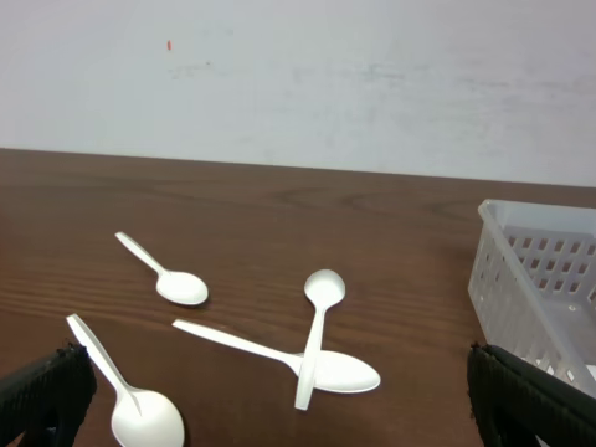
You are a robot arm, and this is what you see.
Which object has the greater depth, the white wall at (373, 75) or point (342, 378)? The white wall at (373, 75).
